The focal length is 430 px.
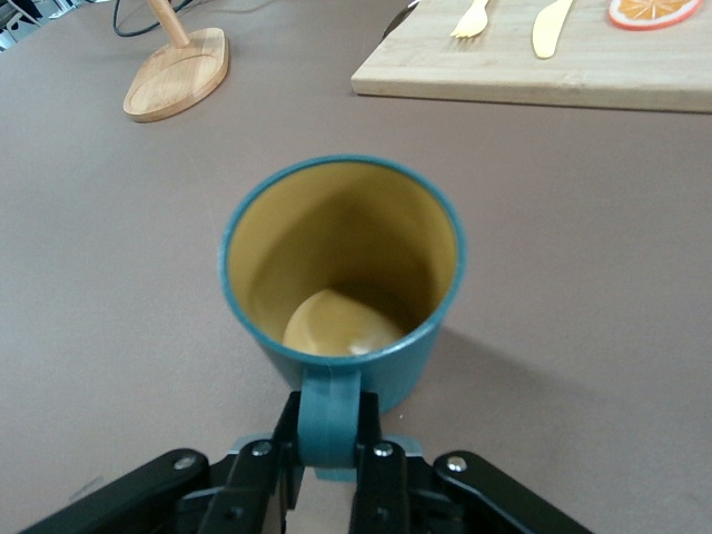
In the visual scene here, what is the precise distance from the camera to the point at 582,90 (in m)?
0.295

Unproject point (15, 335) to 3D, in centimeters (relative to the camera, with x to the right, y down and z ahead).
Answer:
(-26.6, 4.9, 32.9)

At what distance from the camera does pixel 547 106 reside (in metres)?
0.315

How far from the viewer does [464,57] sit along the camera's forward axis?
0.355m

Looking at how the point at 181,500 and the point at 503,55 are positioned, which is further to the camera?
the point at 503,55

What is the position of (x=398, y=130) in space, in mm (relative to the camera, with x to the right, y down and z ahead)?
(32, -114, 348)

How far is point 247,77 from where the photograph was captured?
49.8 cm

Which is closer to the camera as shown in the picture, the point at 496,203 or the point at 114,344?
the point at 496,203

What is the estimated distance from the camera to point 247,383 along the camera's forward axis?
0.797 ft

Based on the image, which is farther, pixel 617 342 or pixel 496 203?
pixel 496 203

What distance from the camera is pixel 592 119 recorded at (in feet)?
0.960

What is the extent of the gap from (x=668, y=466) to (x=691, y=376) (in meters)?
0.041

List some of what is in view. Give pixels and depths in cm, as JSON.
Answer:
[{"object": "cup", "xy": [343, 278], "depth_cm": 21.4}]

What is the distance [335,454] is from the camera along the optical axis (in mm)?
125

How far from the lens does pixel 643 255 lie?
22.1 centimetres

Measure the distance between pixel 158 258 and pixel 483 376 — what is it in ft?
0.854

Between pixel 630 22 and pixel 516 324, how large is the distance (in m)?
0.259

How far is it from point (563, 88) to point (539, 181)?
0.273ft
